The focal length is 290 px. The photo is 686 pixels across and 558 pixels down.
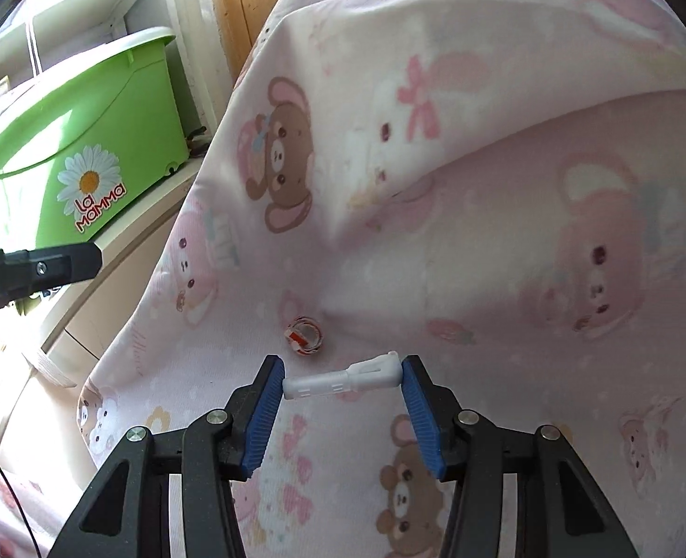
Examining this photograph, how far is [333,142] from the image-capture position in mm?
134

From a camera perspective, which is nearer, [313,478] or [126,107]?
[313,478]

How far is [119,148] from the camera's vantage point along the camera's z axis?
1.009ft

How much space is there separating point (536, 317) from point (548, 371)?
1.95 inches

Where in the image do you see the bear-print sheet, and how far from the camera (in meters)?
(507, 253), 0.097 meters

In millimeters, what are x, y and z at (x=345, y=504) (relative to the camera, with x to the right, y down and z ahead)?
(1, 118, 117)

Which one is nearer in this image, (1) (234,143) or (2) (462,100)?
(2) (462,100)

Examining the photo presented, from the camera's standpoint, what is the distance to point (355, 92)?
10.4 cm

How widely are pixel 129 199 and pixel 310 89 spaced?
0.404 metres

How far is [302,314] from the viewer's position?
198mm

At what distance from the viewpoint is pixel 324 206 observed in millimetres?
166

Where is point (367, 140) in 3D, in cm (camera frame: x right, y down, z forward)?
(1.0, -5.8, 10.9)

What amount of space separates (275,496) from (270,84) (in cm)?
23.9

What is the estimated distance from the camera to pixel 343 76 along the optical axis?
106mm

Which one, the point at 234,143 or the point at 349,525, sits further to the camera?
the point at 234,143

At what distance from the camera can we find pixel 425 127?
0.082 m

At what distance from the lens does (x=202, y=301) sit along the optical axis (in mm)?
193
